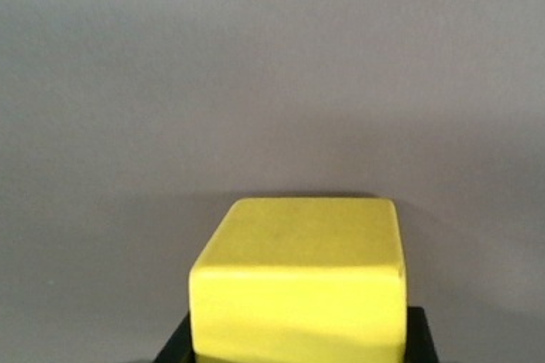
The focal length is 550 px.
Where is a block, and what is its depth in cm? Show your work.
Pixel: (296, 283)
Endpoints: (191, 325), (404, 325)
Span in pixels = 404 - 191 = 213 px
True span ≈ 5.0 cm
Depth = focal length · true span / span in pixels = 550 · 5.0 / 213 = 12.9 cm
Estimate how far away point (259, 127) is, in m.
0.174
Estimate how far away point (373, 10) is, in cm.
16.5
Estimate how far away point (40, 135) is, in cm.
17.8
